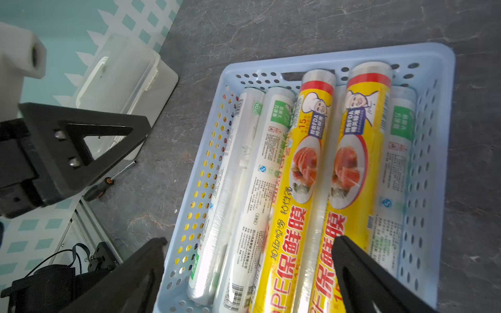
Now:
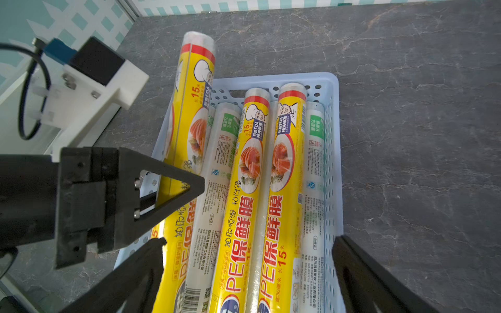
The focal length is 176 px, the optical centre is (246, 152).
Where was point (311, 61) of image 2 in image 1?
[399, 23]
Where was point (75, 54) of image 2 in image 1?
moved
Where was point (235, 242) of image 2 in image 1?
[282, 257]
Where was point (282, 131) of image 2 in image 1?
[352, 131]
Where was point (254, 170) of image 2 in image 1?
[309, 176]
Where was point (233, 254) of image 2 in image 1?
[279, 269]
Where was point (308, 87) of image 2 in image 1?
[395, 66]
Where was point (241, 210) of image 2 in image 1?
[291, 222]
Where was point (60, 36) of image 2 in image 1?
[123, 22]
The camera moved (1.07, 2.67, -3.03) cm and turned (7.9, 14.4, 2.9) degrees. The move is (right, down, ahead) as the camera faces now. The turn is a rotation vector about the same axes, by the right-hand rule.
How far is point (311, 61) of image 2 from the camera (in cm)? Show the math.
Same point in image 1: (399, 23)
Lens distortion: small, but non-square pixels can throw off triangulation
Estimated depth ≈ 35.3 cm
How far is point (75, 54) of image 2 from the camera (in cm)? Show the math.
Same point in image 1: it moved, so can't triangulate
Estimated depth ≈ 13.0 cm
